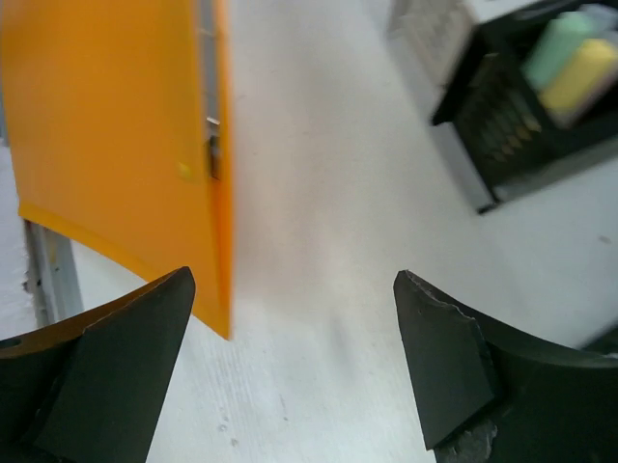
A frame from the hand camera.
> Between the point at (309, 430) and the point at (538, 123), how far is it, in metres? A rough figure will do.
0.29 m
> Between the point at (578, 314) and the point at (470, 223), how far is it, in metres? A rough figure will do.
0.12 m
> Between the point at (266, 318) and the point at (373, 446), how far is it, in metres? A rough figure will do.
0.14 m
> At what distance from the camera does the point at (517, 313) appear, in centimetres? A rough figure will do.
34 cm
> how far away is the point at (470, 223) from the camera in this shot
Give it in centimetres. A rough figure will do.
36 cm
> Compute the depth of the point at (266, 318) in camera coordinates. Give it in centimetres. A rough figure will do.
35 cm
